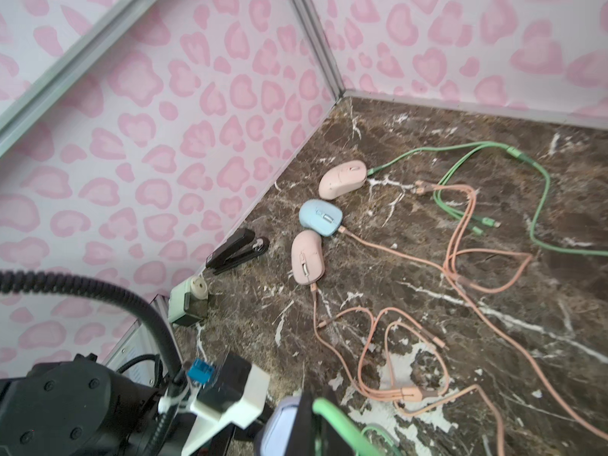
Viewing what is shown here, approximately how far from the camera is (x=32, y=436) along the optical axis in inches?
6.71

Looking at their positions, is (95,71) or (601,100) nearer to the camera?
(601,100)

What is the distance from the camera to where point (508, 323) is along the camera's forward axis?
0.977 feet

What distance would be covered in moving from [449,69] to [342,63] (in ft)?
0.952

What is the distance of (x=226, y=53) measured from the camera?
1.855 ft

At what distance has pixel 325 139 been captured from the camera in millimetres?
650

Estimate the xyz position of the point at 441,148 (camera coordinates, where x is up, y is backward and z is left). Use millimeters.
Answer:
(135, -458, -254)

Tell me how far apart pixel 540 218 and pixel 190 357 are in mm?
640

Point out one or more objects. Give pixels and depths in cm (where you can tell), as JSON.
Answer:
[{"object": "green cable", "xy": [330, 415]}, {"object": "black stapler", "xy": [234, 251], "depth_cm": 56.1}]

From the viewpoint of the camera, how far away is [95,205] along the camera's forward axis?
0.539 m

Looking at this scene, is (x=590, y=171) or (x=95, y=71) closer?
(x=590, y=171)

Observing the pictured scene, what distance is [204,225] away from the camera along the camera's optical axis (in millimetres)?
692

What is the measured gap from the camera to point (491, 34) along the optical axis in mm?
392

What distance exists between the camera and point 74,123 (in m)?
0.473

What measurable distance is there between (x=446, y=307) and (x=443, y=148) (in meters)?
0.270

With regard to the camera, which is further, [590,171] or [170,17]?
[170,17]

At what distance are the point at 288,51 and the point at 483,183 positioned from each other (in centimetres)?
53.2

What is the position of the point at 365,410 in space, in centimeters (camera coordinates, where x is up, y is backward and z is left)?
(-22.4, -33.2, -8.2)
